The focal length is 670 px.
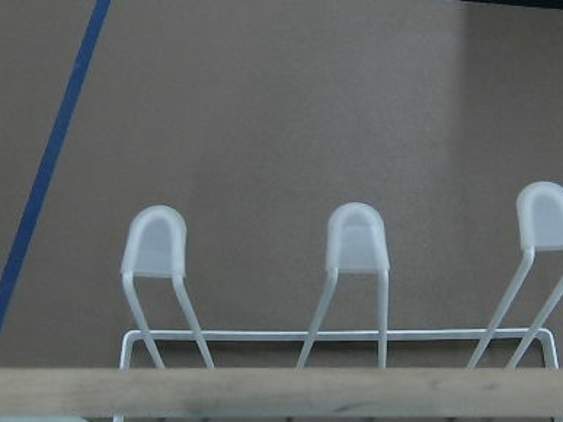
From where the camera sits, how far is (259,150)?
0.419m

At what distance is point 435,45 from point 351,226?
0.266 metres

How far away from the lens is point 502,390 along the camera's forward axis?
0.179m

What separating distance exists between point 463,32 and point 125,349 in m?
0.296

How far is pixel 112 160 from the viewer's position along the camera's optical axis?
421 mm

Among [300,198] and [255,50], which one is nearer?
[300,198]

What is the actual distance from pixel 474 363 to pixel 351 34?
231 mm

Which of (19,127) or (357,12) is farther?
(357,12)

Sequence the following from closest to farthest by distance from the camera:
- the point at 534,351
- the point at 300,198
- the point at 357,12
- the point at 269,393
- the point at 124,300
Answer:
the point at 269,393
the point at 534,351
the point at 124,300
the point at 300,198
the point at 357,12

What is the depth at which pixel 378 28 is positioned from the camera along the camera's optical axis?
1.497 ft

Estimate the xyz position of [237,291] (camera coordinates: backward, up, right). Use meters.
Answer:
(-0.379, -0.046, -0.025)

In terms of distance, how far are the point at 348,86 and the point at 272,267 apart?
0.133m

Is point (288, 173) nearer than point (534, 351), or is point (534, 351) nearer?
point (534, 351)

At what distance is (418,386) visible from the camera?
0.179m

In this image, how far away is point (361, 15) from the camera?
462mm

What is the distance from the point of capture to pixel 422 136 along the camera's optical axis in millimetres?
419

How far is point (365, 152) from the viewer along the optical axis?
0.416m

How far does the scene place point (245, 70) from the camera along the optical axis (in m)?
0.447

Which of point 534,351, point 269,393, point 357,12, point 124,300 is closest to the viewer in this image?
point 269,393

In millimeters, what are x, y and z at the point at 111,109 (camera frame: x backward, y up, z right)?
(-438, 64, -109)

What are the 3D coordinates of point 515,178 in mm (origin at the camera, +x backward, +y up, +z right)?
(-404, 20, 141)

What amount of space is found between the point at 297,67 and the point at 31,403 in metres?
0.311

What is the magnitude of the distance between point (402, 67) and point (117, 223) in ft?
0.678
